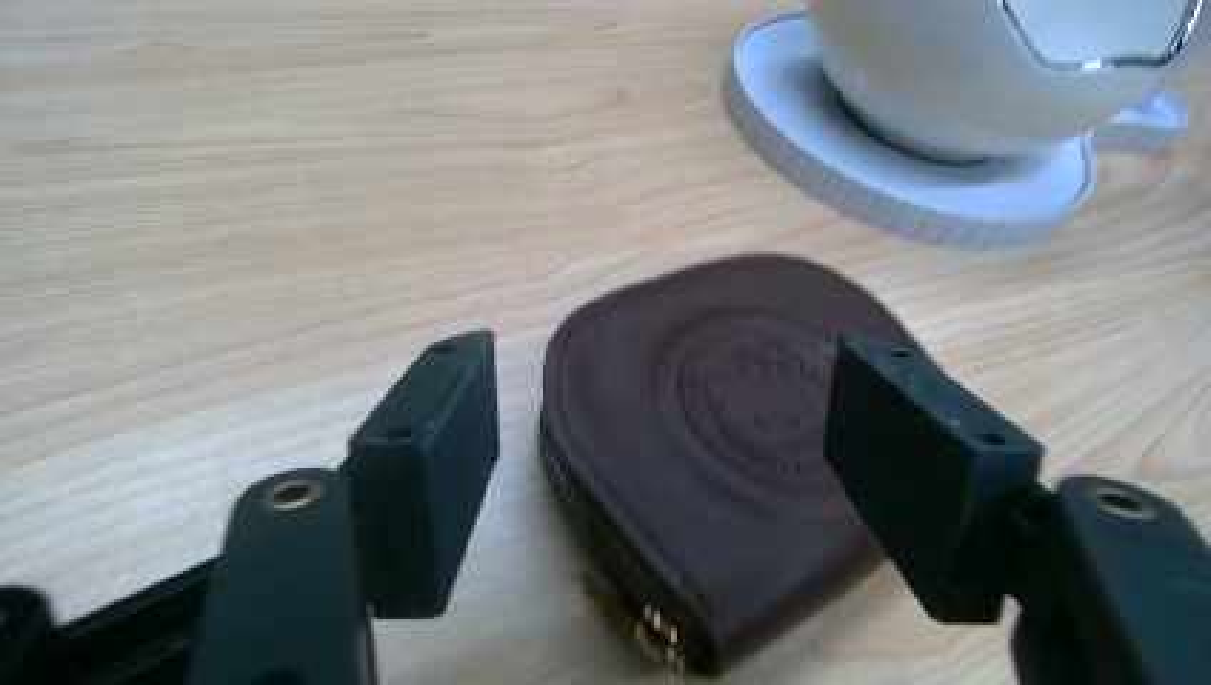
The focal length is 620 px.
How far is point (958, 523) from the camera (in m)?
0.070
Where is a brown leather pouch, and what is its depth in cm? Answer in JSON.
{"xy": [686, 369], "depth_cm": 14.7}
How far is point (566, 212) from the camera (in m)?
0.219
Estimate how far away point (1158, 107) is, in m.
0.327
